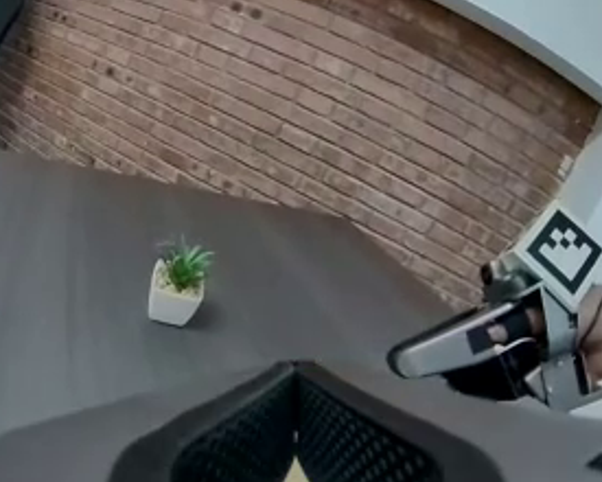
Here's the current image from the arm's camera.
Looking through the camera, the plant at (176, 283) is about thirty-two centimetres away.
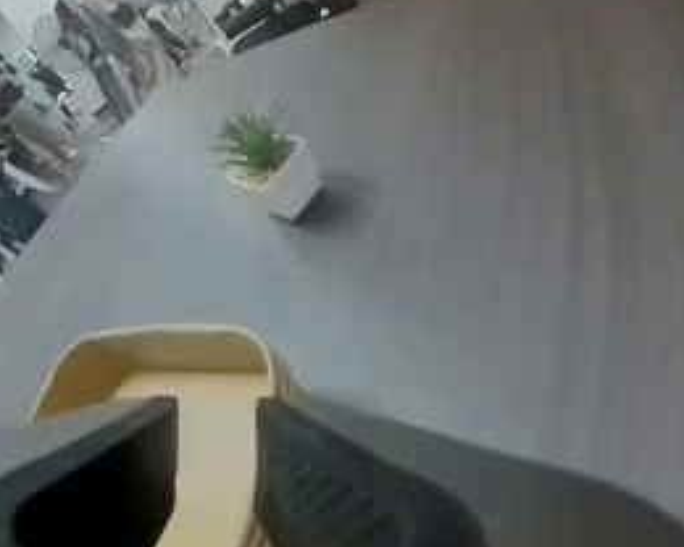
Looking through the camera, the spot at (135, 130) is about sixty-four centimetres away.
